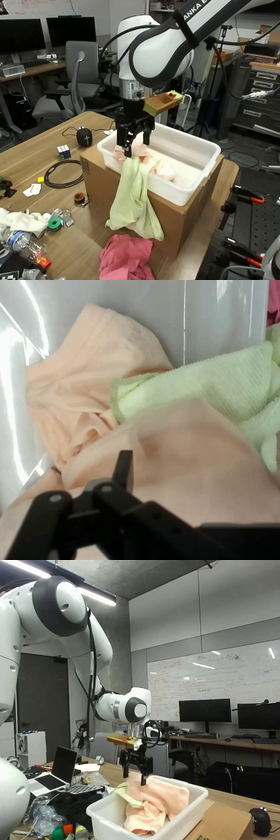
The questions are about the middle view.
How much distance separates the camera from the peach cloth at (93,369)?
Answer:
24.1 cm, roughly.
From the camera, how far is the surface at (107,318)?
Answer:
That's 23.7 cm.
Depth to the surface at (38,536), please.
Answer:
Close to 8.9 cm.
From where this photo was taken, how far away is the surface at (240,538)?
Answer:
The camera is 8.9 cm from the surface at (240,538).
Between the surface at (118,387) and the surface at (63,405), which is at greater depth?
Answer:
The surface at (63,405) sits farther back.
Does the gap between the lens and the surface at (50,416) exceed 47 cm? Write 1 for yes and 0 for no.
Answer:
0
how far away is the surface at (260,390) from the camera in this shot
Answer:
Somewhere near 17.7 cm.
